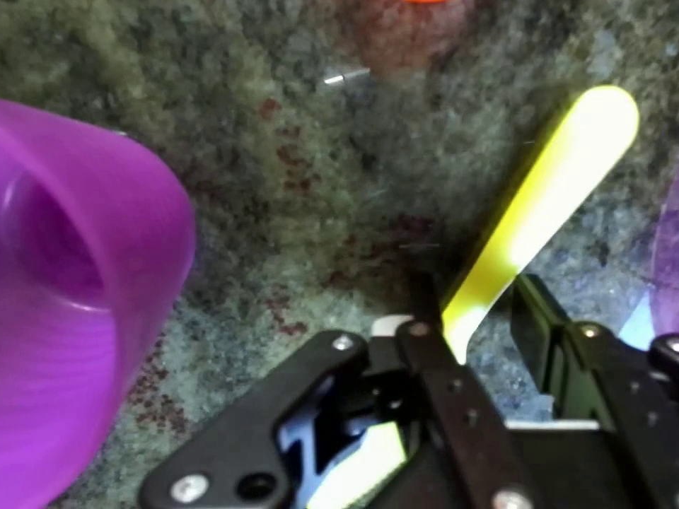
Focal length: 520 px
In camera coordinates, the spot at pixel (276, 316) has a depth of 17 centimetres.
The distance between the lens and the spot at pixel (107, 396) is 8 centimetres.
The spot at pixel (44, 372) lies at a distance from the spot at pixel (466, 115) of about 14 centimetres.
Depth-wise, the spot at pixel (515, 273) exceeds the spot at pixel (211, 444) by 6 centimetres.
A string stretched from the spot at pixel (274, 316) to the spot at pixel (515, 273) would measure 8 centimetres.
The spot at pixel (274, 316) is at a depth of 17 centimetres.
